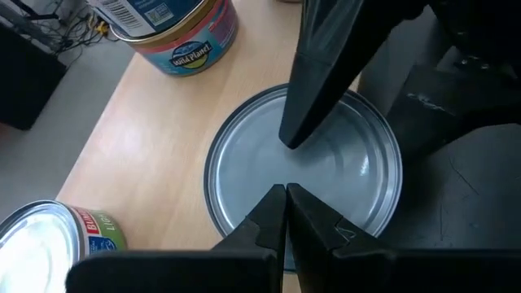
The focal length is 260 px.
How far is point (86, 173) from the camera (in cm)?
19.6
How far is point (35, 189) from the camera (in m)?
1.63
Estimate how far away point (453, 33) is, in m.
0.11
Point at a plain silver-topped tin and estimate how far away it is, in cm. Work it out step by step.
Pixel: (344, 163)
Opposite edges: (207, 160), (401, 161)
Size in pixels = √((401 - 207)² + (161 - 160)²) = 194 px
Real size ≈ 9.0 cm
Depth = focal length × real size / size in pixels = 260 × 9.0 / 194 = 12.1 cm
